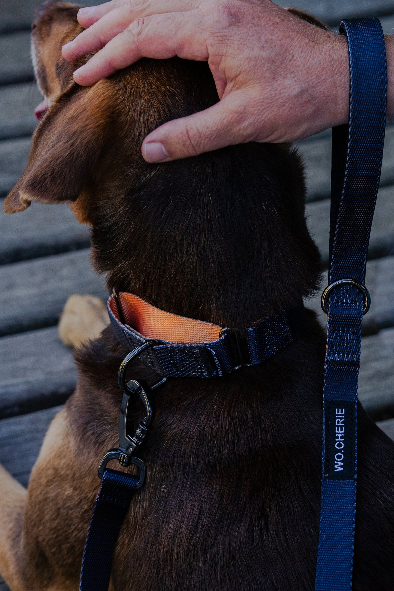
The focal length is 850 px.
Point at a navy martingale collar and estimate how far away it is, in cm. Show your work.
Position in the image: (198, 338)
Edge pixels: (114, 332), (292, 341)
Apparent size = sqrt((292 - 114)^2 + (341 - 332)^2) = 178 px
Actual size ≈ 12.4 cm
Distance = focal length * actual size / apparent size = 850 * 12.4 / 178 = 59.2 cm
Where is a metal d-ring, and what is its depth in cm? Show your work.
Position in the image: (346, 283)
Edge pixels: (322, 294), (369, 293)
Apparent size = sqrt((369 - 322)^2 + (294 - 293)^2) = 47 px
Actual size ≈ 3.2 cm
Distance = focal length * actual size / apparent size = 850 * 3.2 / 47 = 57.9 cm
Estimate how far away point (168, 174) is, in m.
0.581
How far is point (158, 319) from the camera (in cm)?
60.9
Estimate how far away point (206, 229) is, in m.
0.579
